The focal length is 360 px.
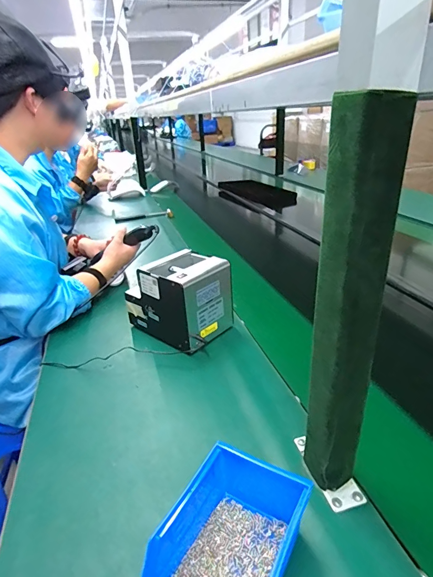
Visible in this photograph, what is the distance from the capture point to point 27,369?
32.20 inches

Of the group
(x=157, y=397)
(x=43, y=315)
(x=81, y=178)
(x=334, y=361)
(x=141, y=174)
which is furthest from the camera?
(x=141, y=174)

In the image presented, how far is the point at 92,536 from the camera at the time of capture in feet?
1.241

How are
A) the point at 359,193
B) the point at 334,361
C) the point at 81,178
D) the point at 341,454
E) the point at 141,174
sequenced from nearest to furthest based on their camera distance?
the point at 359,193 < the point at 334,361 < the point at 341,454 < the point at 81,178 < the point at 141,174

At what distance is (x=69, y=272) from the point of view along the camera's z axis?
82.8 cm

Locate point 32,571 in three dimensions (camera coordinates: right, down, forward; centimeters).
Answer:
(-18.2, 28.0, 35.5)

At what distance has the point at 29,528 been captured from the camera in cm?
39.2

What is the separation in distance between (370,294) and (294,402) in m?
0.276

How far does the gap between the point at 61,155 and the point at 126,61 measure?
0.671 m

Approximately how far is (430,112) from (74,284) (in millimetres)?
2465

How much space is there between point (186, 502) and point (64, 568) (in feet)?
0.468

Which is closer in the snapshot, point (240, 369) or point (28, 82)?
point (240, 369)

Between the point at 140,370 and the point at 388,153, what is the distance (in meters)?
0.494

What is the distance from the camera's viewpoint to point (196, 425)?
0.507 m

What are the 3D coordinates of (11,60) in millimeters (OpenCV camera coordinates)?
(-391, -434, 682)

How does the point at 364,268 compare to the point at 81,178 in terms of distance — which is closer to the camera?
the point at 364,268

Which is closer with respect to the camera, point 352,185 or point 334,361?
point 352,185

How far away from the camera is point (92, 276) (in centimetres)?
82.9

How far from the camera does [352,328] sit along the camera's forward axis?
1.046 ft

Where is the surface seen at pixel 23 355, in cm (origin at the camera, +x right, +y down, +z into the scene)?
(-43.4, 15.1, 80.6)

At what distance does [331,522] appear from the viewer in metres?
0.376

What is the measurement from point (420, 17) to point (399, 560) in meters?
0.451

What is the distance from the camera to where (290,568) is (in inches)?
13.28
